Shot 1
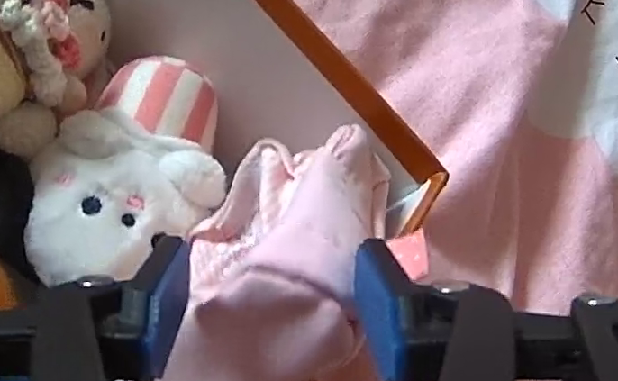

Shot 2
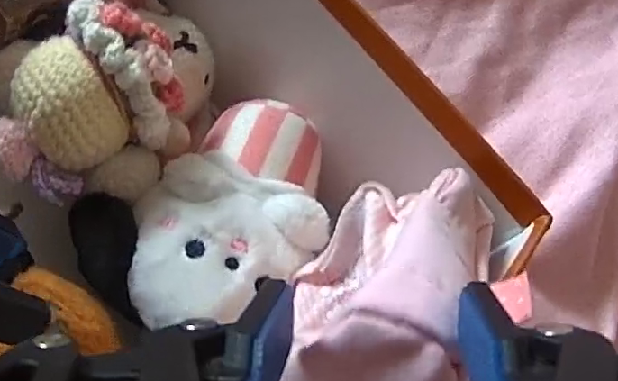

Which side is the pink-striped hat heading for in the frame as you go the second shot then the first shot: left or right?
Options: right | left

left

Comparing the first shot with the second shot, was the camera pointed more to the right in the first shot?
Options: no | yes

yes

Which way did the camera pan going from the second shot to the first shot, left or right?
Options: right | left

right

